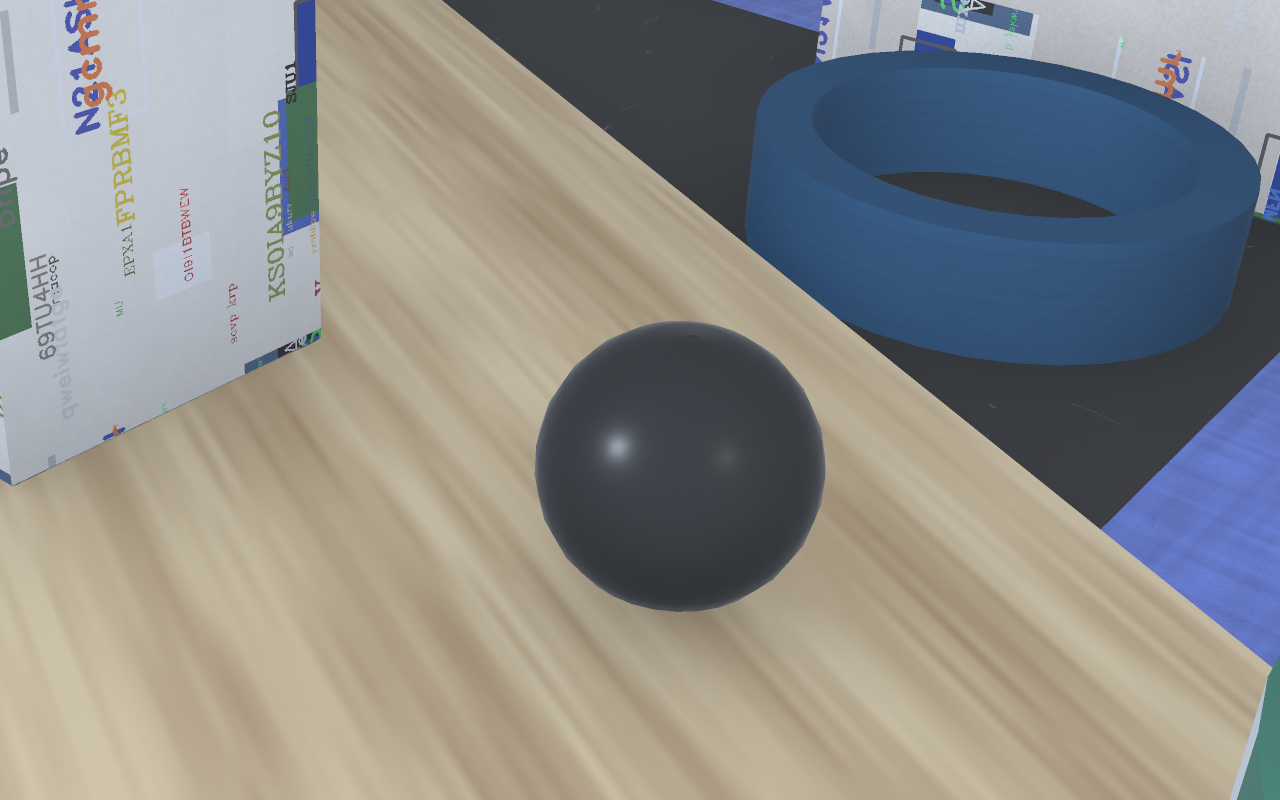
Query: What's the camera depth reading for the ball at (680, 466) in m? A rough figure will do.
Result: 0.21
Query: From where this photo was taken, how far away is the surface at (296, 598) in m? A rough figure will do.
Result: 0.23
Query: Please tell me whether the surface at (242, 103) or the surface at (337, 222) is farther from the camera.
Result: surface at (337, 222)
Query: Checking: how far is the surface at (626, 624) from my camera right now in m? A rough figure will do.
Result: 0.23
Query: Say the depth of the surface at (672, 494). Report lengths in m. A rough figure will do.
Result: 0.21
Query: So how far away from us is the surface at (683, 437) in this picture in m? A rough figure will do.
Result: 0.21
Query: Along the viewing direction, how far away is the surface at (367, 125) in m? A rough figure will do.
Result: 0.37
